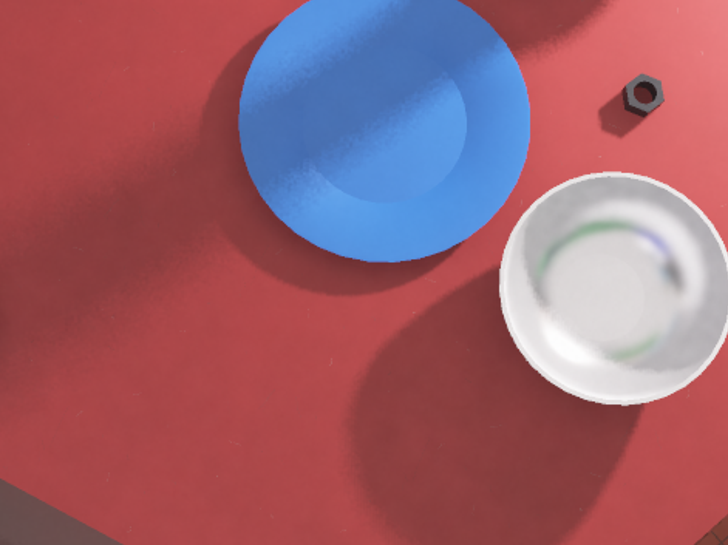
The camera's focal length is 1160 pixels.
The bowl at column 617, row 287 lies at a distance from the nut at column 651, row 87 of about 0.148m.
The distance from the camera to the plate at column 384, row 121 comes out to 0.830m.
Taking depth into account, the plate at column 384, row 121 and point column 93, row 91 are 0.211m apart.
